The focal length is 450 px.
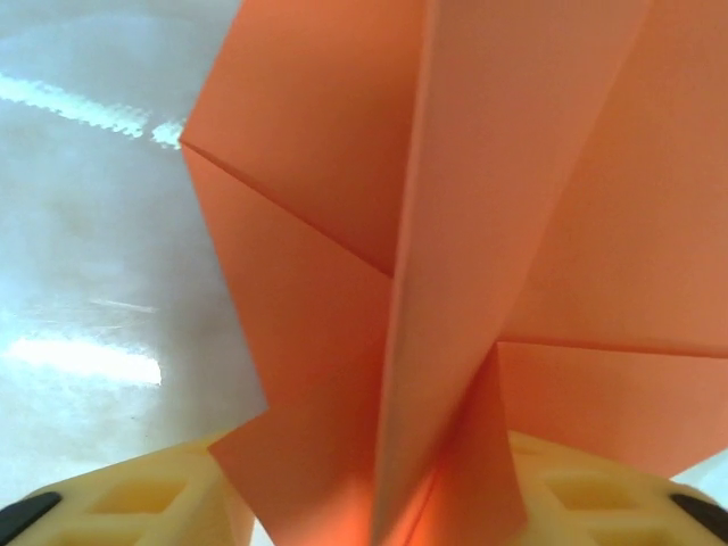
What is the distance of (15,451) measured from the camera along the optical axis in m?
0.09

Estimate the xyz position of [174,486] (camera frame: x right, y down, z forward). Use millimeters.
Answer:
(-29, 32, 68)

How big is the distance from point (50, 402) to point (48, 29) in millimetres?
68

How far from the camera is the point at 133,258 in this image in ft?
0.27

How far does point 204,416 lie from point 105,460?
0.076 ft

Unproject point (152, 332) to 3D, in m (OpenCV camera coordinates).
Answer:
(-0.041, 0.011, 0.087)

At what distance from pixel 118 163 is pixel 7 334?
4.0 cm

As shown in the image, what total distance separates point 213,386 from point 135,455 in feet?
0.08

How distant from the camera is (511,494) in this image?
61 mm

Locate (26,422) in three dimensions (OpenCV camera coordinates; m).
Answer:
(-0.068, 0.029, 0.089)

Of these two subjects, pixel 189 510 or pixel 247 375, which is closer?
pixel 189 510

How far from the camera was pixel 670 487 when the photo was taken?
2.53 inches

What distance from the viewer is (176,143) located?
7.7 cm

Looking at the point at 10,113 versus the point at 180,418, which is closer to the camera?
the point at 10,113

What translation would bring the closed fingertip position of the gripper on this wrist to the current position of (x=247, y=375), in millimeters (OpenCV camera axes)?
(-25, -15, -1)

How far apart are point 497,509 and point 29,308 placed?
0.09m

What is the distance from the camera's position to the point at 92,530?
0.06m

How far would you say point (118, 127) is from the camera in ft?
0.25

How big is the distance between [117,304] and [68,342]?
0.01m

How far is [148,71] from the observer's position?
0.07 metres

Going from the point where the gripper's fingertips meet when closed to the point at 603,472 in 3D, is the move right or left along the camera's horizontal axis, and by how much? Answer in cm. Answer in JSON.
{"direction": "right", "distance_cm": 3.7}

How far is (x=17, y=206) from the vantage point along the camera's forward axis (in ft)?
0.25

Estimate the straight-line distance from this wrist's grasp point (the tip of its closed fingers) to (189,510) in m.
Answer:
0.04
